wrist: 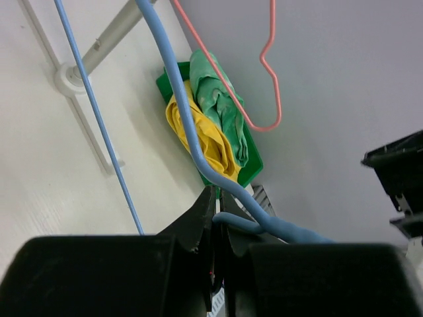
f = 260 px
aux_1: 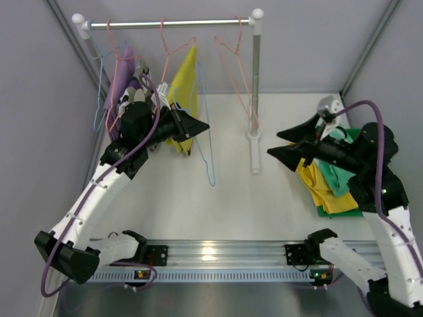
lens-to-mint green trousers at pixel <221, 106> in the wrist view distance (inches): 21.8
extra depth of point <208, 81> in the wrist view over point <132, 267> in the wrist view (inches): 19.6
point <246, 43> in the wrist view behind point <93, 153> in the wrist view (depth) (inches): 11.5
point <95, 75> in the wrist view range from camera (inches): 20.3
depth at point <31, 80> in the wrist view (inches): 16.6
